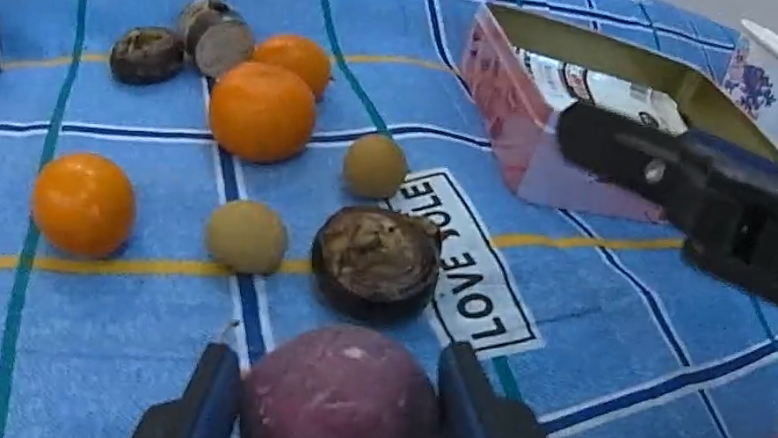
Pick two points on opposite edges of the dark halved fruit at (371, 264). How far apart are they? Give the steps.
Actual size ≈ 4.2 cm
Edges: (310, 250), (437, 280)
Apparent size = sqrt((437 - 310)^2 + (280 - 250)^2) = 130 px
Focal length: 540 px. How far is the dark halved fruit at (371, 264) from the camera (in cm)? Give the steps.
Depth = focal length * actual size / apparent size = 540 * 4.2 / 130 = 17.4 cm
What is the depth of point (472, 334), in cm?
17.6
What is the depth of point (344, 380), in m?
0.091
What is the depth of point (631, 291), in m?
0.198
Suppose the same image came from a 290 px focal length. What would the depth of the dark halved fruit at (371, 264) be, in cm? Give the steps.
Depth = focal length * actual size / apparent size = 290 * 4.2 / 130 = 9.4 cm
